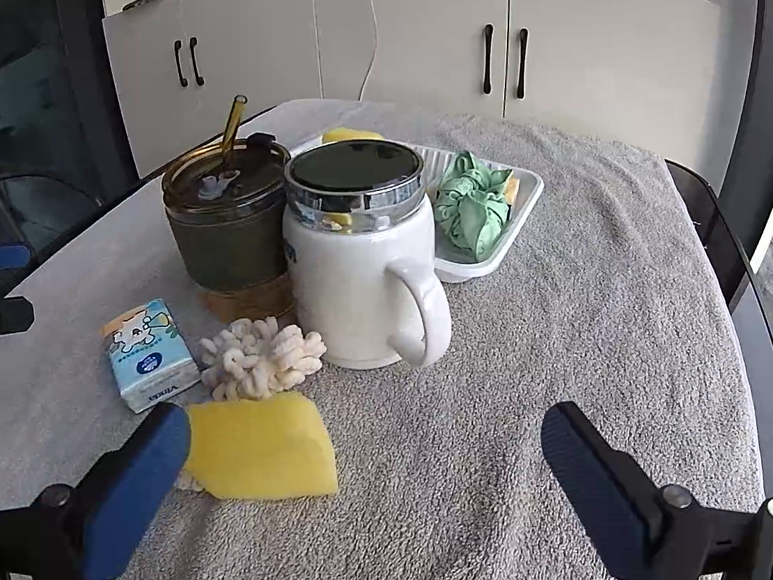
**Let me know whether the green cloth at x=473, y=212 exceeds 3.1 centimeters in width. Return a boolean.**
True

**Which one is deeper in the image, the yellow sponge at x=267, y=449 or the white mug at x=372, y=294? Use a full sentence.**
Between the yellow sponge at x=267, y=449 and the white mug at x=372, y=294, the one that lies farther from the camera is the white mug.

